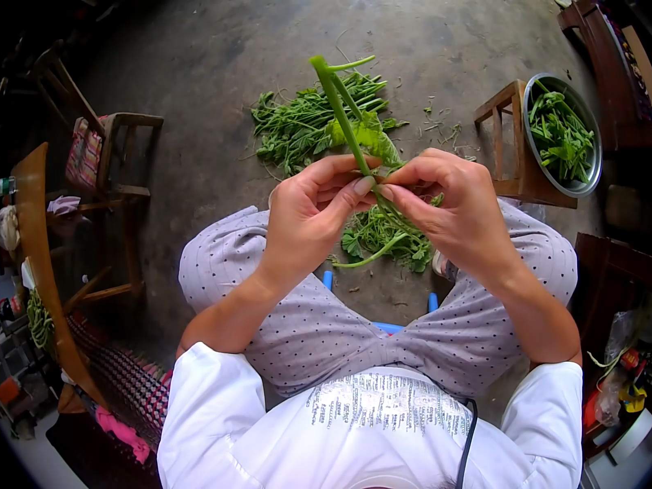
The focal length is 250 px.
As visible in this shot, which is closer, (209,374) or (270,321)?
(209,374)

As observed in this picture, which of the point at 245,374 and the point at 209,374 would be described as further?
the point at 245,374

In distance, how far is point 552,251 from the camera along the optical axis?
219 mm

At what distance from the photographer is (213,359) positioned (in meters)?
0.252

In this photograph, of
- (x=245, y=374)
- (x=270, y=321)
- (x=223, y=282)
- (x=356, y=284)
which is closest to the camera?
(x=245, y=374)

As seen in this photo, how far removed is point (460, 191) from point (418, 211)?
0.127 feet

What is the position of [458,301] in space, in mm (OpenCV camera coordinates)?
(228, 100, 383)

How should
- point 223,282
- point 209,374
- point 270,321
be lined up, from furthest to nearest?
point 270,321 > point 223,282 > point 209,374

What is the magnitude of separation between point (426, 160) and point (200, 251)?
0.967ft

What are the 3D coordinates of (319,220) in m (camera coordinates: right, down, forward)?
(-0.005, -0.019, 0.197)

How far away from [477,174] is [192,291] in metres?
0.349

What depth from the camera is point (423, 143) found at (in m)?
0.656

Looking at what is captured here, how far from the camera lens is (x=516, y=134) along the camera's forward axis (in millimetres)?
382

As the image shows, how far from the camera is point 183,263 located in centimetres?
31.7

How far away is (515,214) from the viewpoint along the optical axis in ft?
1.197

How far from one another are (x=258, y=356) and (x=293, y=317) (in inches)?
3.39

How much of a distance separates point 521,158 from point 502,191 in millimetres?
113

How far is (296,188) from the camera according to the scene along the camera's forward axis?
19.0 cm

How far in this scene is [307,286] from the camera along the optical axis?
1.484 feet

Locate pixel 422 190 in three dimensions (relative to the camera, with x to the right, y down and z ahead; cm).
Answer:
(8.8, -5.0, 21.5)

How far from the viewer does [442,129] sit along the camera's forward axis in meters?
0.637

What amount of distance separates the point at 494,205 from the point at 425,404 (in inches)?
8.57

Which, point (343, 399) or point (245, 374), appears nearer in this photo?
point (343, 399)
